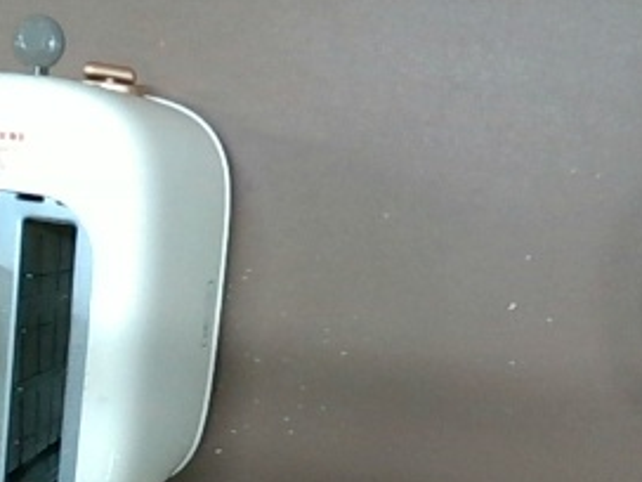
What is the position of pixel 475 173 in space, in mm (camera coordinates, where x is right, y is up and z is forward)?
(89, 38, 530)

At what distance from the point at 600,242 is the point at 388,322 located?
0.131m

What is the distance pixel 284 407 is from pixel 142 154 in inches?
8.42

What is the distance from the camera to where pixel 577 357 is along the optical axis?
53.0 centimetres

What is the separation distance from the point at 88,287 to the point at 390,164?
8.26 inches

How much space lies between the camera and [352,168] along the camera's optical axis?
53.8 centimetres

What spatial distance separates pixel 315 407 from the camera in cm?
54.9

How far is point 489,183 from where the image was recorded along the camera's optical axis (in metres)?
0.529

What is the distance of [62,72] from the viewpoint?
55.1 cm

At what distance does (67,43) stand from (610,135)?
0.321 meters

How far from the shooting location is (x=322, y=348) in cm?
54.6

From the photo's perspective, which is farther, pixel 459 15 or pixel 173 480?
pixel 173 480

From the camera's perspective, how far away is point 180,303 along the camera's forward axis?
0.444m

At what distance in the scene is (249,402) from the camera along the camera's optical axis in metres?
0.553

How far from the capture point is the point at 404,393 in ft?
1.779

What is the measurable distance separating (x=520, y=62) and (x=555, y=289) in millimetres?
131

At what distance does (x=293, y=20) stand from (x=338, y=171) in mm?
91

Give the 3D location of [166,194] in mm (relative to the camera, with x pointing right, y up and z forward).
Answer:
(-69, 20, 411)

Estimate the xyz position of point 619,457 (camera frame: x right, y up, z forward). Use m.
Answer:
(0.176, -0.127, 0.530)
